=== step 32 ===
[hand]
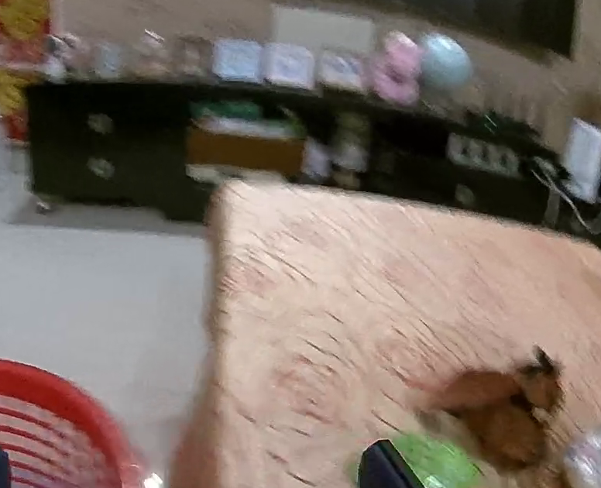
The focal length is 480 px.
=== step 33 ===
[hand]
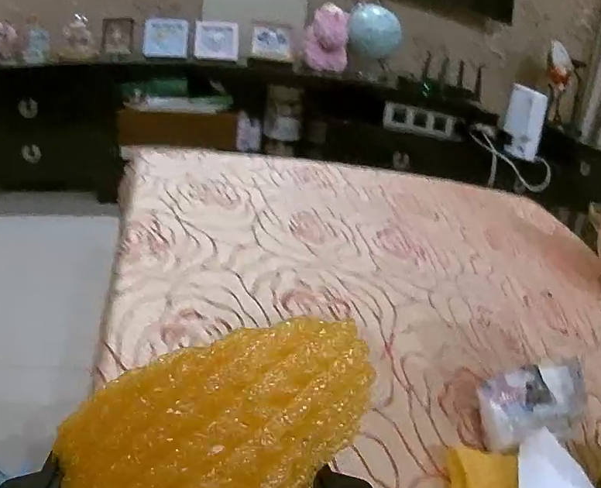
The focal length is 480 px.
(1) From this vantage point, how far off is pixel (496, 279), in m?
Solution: 0.48 m
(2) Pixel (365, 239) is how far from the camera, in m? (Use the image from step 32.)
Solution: 0.56 m
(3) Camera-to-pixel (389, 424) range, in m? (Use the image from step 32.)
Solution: 0.30 m
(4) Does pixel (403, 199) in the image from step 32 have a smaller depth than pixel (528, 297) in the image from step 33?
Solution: no
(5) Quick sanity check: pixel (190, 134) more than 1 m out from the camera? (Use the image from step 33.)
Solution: yes
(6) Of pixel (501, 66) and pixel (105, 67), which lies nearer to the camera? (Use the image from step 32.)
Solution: pixel (105, 67)
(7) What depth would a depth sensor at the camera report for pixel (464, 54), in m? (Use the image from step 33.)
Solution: 1.83 m
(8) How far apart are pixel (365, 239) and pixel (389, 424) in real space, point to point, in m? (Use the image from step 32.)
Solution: 0.29 m
